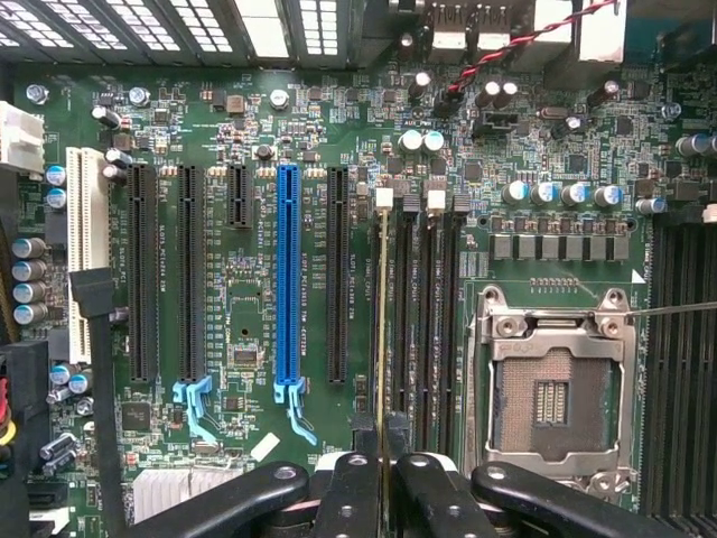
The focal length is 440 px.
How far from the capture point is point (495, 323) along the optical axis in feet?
0.62

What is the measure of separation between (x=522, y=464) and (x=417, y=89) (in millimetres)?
168

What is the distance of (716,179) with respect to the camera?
0.641ft

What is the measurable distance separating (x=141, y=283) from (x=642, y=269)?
0.22 meters

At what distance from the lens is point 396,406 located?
0.19 metres

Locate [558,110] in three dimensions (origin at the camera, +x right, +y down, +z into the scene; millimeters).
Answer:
(87, -71, 189)

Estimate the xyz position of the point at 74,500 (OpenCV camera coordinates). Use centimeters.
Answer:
(-12.5, 10.0, 19.3)

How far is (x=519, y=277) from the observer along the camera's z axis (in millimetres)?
194

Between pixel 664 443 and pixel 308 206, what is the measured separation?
0.19 metres

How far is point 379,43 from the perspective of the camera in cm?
18.5

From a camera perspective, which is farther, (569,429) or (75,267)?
(569,429)

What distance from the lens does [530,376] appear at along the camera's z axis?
0.19 m

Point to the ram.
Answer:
(383, 325)

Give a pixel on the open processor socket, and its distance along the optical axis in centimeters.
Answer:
(551,392), 19.5 centimeters

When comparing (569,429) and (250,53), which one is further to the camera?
(569,429)

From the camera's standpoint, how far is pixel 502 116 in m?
0.18

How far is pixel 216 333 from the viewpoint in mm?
191
